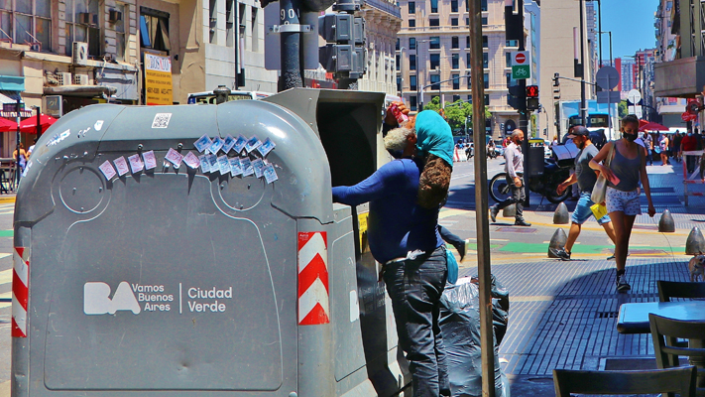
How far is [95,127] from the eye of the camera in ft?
13.8

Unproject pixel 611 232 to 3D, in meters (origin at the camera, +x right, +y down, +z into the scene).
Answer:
(3.46, 0.46, 11.30)

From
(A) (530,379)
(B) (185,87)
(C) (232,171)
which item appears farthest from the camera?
(B) (185,87)

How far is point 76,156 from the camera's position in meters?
4.18

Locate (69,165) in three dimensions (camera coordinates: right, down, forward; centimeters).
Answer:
(-140, -16, 419)

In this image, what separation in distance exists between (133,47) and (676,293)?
34314 mm

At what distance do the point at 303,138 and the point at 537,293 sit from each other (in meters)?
5.94

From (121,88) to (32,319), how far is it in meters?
32.6

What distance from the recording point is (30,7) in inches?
1228

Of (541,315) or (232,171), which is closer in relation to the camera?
(232,171)

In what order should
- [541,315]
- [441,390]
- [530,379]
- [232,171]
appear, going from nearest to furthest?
[232,171]
[441,390]
[530,379]
[541,315]

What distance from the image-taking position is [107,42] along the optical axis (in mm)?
34781

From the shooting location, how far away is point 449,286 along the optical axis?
16.4 ft

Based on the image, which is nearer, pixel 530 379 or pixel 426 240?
pixel 426 240

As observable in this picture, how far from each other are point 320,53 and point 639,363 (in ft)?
22.9

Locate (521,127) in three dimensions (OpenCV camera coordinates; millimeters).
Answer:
(3921, -1649, 19641)

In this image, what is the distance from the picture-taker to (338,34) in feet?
38.4

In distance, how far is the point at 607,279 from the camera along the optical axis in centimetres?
1020

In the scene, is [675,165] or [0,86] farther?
[675,165]

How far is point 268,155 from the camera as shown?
404 centimetres

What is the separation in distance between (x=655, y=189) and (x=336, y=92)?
2341 cm

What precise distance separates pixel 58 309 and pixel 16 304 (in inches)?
9.1

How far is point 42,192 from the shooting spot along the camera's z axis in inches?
166
